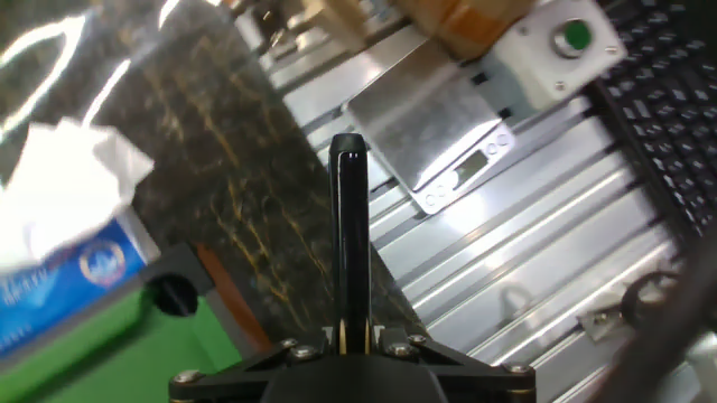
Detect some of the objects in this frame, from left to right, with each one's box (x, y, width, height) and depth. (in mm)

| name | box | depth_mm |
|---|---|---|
| white tissue | [0, 119, 153, 156] | 369 |
| blue tissue pack | [0, 221, 145, 137] | 362 |
| green plastic box | [0, 288, 241, 115] | 361 |
| silver digital scale | [344, 40, 170, 174] | 438 |
| black keyboard | [592, 0, 125, 236] | 451 |
| black cable | [620, 271, 59, 58] | 415 |

